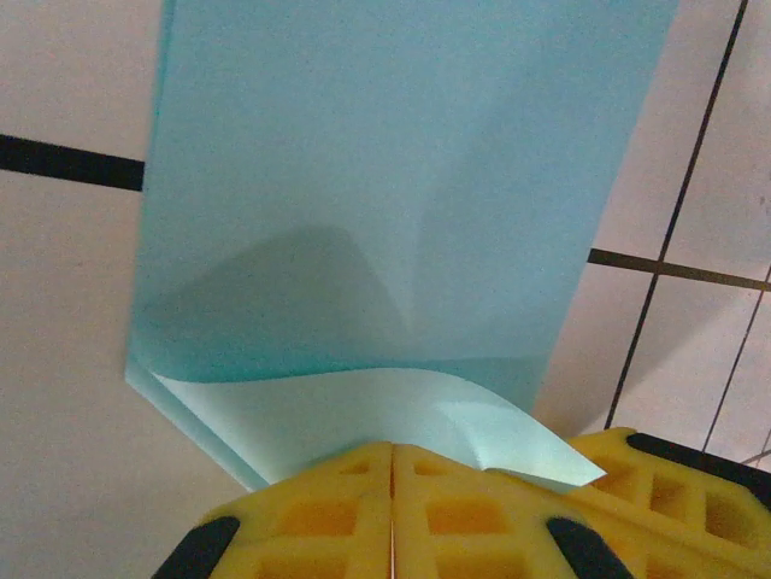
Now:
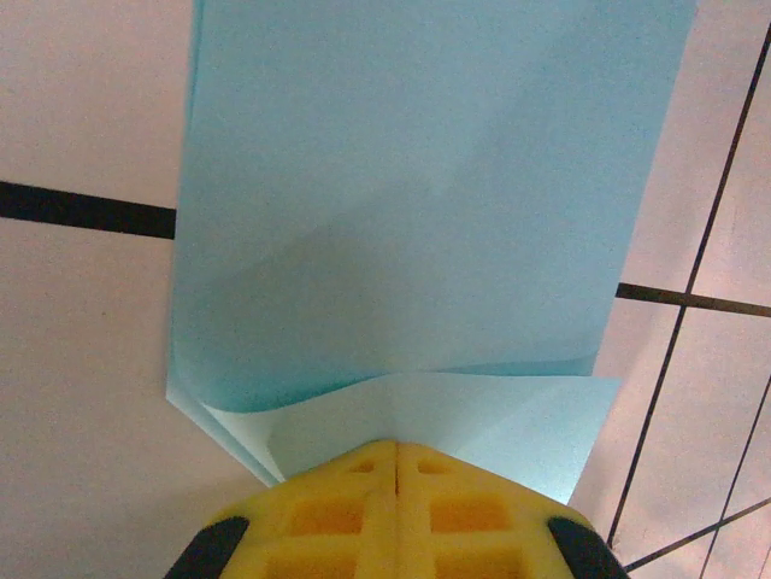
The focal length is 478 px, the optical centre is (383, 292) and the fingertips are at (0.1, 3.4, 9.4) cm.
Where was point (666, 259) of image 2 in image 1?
[640, 229]
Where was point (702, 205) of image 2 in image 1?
[673, 183]
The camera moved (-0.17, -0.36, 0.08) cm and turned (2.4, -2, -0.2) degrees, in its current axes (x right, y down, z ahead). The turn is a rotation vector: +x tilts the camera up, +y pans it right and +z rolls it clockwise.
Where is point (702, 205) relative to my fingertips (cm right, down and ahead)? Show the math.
Same point in image 1: (673, 183)
Lens distortion: too large to triangulate
Depth ≈ 13.7 cm
Right of the camera ≈ 9.3 cm
Down from the camera ≈ -2.5 cm
Offset = (right, down, depth) − fingertips = (9.3, -2.5, 13.7) − (0.1, 3.4, 9.4) = (9.2, -5.9, 4.3) cm
Between the fingers? no
